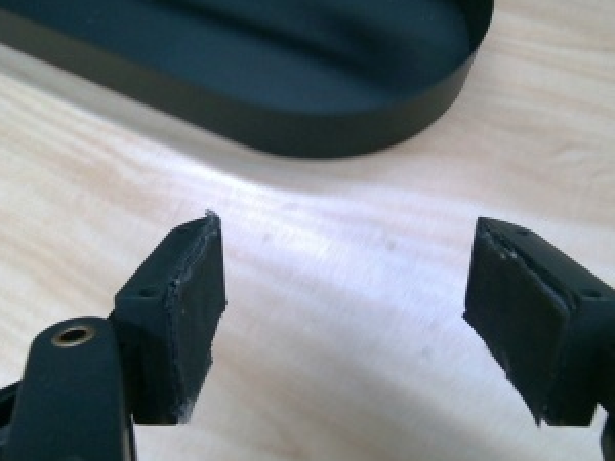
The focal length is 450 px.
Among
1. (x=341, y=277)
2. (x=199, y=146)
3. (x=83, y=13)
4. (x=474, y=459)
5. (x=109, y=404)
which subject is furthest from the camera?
(x=83, y=13)

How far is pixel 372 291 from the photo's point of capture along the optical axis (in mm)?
162

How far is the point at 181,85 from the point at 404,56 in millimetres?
106

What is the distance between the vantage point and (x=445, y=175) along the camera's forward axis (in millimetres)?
185

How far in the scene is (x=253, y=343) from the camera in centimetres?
15.3

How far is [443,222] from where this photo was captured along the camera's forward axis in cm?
17.5

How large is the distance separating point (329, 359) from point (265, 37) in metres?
0.16

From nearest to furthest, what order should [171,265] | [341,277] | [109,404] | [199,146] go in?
[109,404] → [171,265] → [341,277] → [199,146]

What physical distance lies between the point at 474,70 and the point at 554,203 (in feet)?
0.25

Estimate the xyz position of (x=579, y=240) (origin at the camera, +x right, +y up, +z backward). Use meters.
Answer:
(0.105, -0.004, -0.171)

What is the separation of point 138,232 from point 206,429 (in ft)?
0.26

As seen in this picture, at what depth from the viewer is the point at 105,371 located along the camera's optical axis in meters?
0.06

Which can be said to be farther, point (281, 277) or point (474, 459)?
point (281, 277)

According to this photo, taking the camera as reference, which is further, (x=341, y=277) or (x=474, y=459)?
(x=341, y=277)

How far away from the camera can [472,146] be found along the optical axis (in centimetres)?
19.1

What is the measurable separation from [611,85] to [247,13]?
0.18 meters

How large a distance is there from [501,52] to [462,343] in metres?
0.15

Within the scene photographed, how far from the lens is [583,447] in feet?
0.45

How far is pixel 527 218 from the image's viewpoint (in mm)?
176

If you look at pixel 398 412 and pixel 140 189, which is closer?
pixel 398 412

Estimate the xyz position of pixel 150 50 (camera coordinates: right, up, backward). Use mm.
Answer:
(-75, 87, -214)

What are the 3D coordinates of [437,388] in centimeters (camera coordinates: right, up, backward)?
(4.3, -5.2, -14.7)

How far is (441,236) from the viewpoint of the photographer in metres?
0.17
